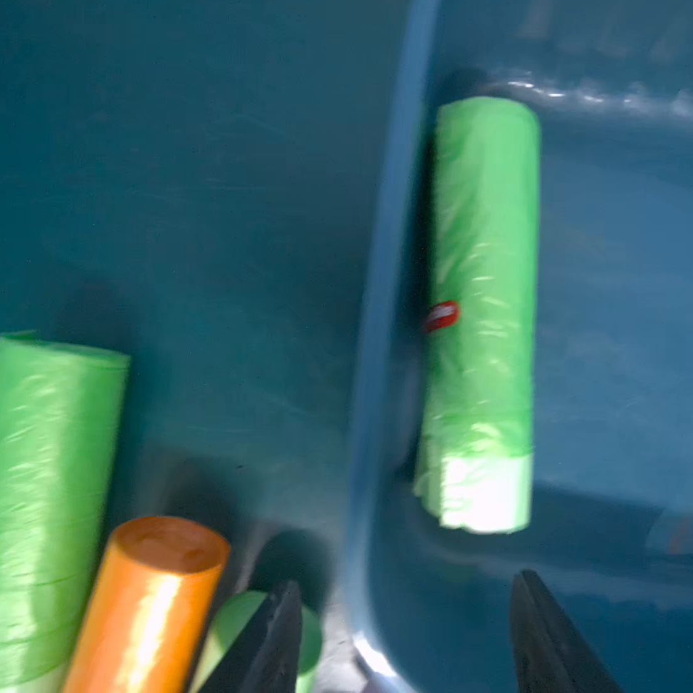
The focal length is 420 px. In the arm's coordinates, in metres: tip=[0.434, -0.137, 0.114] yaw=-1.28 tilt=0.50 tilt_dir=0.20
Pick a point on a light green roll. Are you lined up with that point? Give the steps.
Light green roll: at (228, 616)
Spot straight below the gripper: (387, 469)
Error right in the picture ≈ -0.067 m
Error up in the picture ≈ -0.052 m
Picture right, in the arm's axes = (cos(yaw), sin(yaw)) = (cos(-1.28), sin(-1.28)) = (0.287, -0.958)
Picture up, in the arm's axes = (-sin(yaw), cos(yaw)) = (0.958, 0.287)
Move = error right × picture right + error up × picture up = -0.067 × (0.287, -0.958) + (-0.052) × (0.958, 0.287) = (-0.069, 0.049) m
Goal = tip + move = (0.434, -0.137) + (-0.069, 0.049) = (0.365, -0.088) m
Length of the move = √((-0.069)² + 0.049²) = 0.085 m
Lined up (within 0.02 m)? 0.085 ≥ 0.02, so no
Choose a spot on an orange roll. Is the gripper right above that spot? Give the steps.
Orange roll: at (166, 556)
Spot straight below the gripper: (387, 469)
Error right in the picture ≈ -0.088 m
Error up in the picture ≈ -0.024 m
Picture right, in the arm's axes = (cos(yaw), sin(yaw)) = (cos(-1.28), sin(-1.28)) = (0.287, -0.958)
Picture up, in the arm's axes = (-sin(yaw), cos(yaw)) = (0.958, 0.287)
Move = error right × picture right + error up × picture up = -0.088 × (0.287, -0.958) + (-0.024) × (0.958, 0.287) = (-0.048, 0.077) m
Goal = tip + move = (0.434, -0.137) + (-0.048, 0.077) = (0.386, -0.060) m
Length of the move = √((-0.048)² + 0.077²) = 0.091 m
Lined up (within 0.02 m)? 0.091 ≥ 0.02, so no
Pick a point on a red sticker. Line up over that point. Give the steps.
Red sticker: at (445, 314)
Spot straight below the gripper: (387, 469)
Error right in the picture ≈ 0.020 m
Error up in the picture ≈ 0.063 m
Picture right, in the arm's axes = (cos(yaw), sin(yaw)) = (cos(-1.28), sin(-1.28)) = (0.287, -0.958)
Picture up, in the arm's axes = (-sin(yaw), cos(yaw)) = (0.958, 0.287)
Move = error right × picture right + error up × picture up = 0.020 × (0.287, -0.958) + 0.063 × (0.958, 0.287) = (0.066, -0.001) m
Goal = tip + move = (0.434, -0.137) + (0.066, -0.001) = (0.500, -0.138) m
Length of the move = √(0.066² + (-0.001)²) = 0.066 m
Lined up before moving (within 0.02 m)? 0.066 ≥ 0.02, so no
